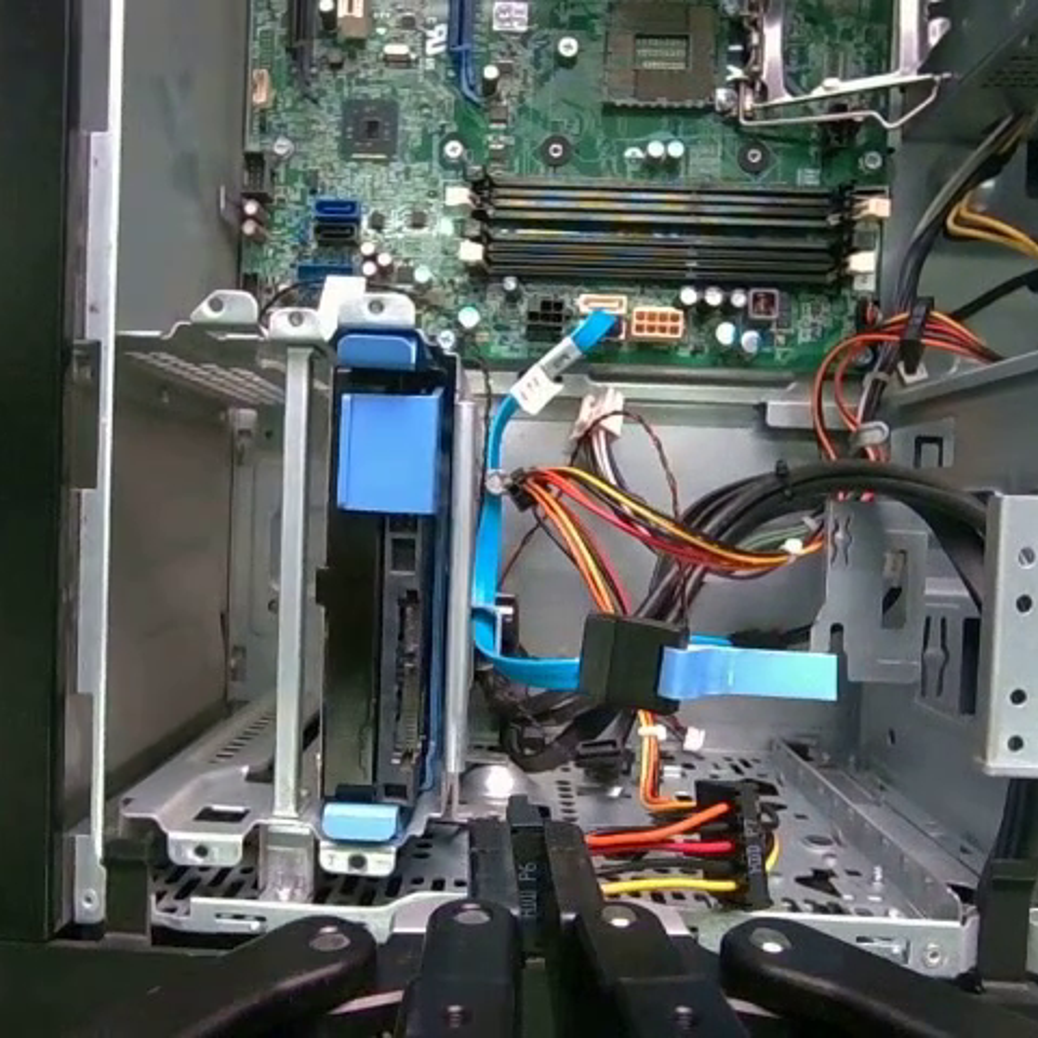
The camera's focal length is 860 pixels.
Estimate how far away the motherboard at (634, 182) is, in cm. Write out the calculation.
True size ≈ 23.7 cm
Opposite edges: (246, 174), (883, 188)
Size in pixels = √((883 − 246)² + (188 − 174)²) = 637 px
Depth = focal length × true size / size in pixels = 860 × 23.7 / 637 = 32.0 cm
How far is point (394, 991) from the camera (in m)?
0.102
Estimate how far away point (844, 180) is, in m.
0.319
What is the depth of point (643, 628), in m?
0.136
